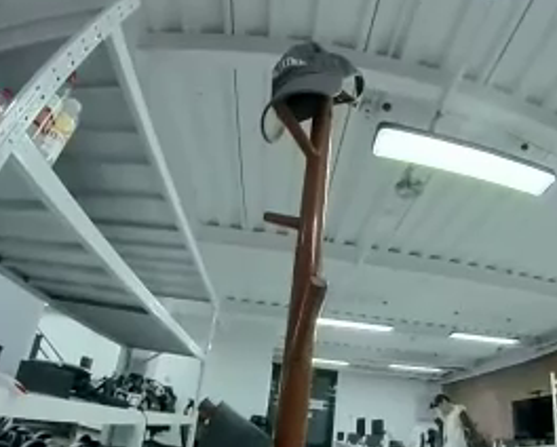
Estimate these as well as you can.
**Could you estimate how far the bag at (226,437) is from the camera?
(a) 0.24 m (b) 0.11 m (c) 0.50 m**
a

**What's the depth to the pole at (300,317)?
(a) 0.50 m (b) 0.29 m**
b

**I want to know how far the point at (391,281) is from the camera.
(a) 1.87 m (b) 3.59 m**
b

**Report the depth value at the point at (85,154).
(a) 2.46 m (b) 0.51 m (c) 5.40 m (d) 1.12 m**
d

